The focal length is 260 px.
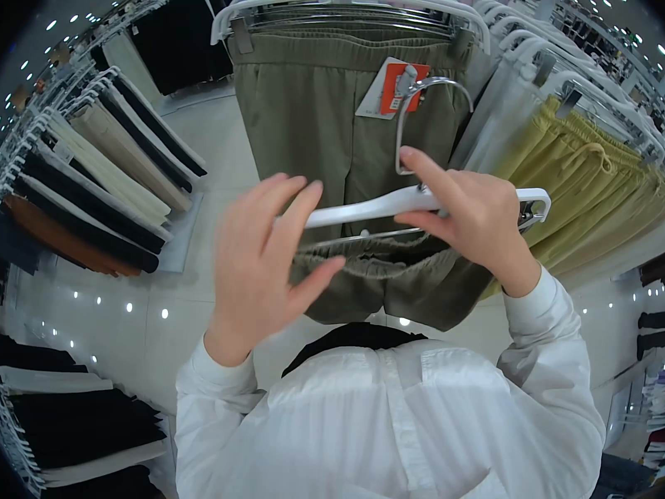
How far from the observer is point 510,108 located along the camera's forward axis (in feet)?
0.874

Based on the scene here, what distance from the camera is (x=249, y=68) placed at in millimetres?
273

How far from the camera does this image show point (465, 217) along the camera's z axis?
6.47 inches

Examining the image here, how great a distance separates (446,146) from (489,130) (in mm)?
91

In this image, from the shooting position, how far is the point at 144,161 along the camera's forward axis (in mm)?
1085

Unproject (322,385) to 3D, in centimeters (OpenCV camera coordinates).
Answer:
(-1.1, 13.0, 22.1)

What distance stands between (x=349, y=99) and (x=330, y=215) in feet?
0.740

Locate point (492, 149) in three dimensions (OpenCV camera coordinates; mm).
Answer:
(263, -171, 340)

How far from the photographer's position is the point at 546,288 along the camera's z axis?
0.692ft

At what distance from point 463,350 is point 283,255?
0.223 m

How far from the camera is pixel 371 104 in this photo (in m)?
0.324

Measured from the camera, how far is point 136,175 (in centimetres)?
112.9

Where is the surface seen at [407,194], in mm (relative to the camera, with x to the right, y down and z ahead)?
(59, -44, 194)

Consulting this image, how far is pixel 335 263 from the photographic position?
19.5cm

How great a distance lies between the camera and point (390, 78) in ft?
0.924
